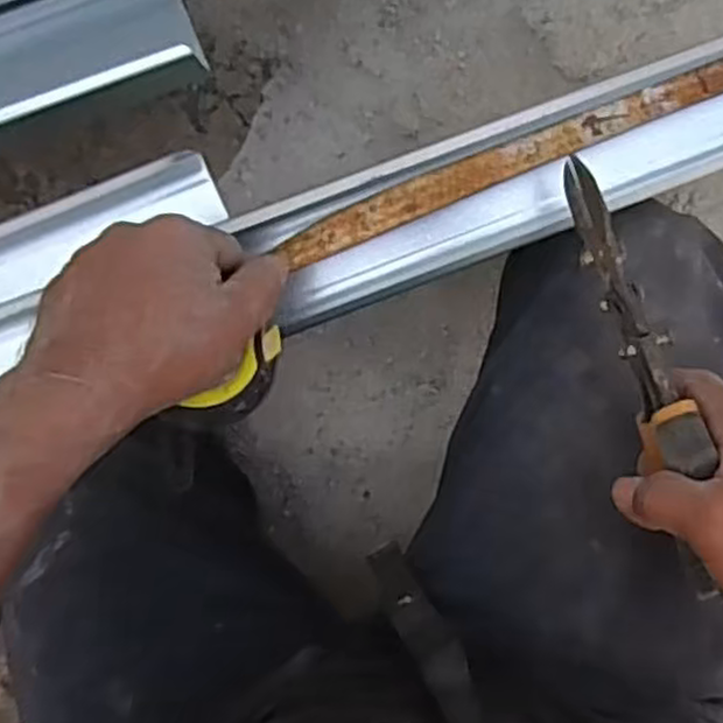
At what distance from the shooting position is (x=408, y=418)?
2.452ft

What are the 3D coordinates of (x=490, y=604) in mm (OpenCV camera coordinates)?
(78, 138, 484)

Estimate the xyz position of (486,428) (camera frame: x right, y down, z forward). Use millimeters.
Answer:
(83, 40, 523)

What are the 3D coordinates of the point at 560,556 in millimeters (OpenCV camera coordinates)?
(115, 108, 464)

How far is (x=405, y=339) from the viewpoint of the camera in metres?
0.748

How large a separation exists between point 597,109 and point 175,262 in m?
0.247

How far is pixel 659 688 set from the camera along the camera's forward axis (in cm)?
45.8

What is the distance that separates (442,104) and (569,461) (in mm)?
314

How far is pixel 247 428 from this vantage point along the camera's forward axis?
31.20 inches

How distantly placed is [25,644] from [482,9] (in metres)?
0.544

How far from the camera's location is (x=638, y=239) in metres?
0.493

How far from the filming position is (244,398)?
430mm

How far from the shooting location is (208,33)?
2.339 ft

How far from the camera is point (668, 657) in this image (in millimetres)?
458

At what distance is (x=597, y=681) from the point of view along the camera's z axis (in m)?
0.458
